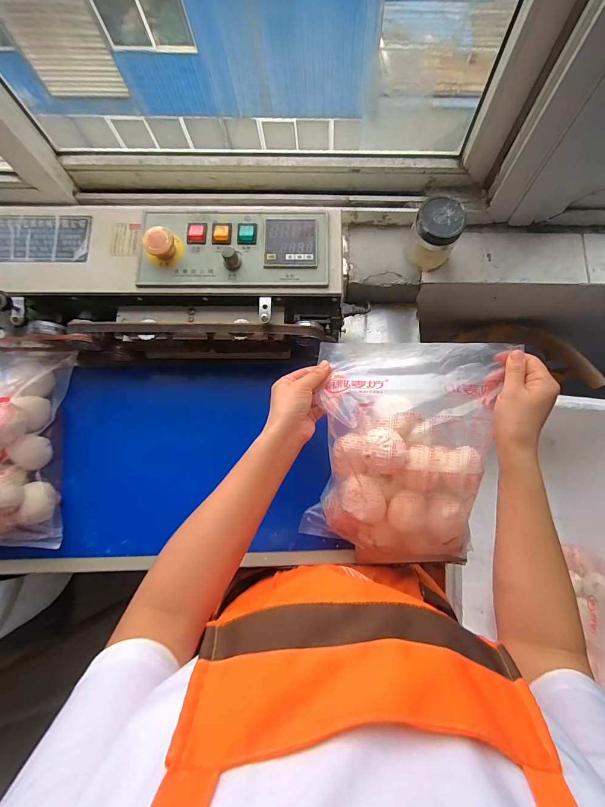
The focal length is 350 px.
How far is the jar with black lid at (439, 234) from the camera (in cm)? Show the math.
Endpoints: (455, 198), (419, 269)
Real span ≈ 14.5 cm
Apparent span = √((455 − 419)² + (269 − 198)²) = 80 px
Depth = focal length × real span / apparent span = 350 × 14.5 / 80 = 63.4 cm
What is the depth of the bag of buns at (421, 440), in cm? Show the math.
Endpoints: (407, 344), (409, 563)
Real span ≈ 28.0 cm
Apparent span = √((409 − 407)² + (563 − 344)²) = 219 px
Depth = focal length × real span / apparent span = 350 × 28.0 / 219 = 44.7 cm
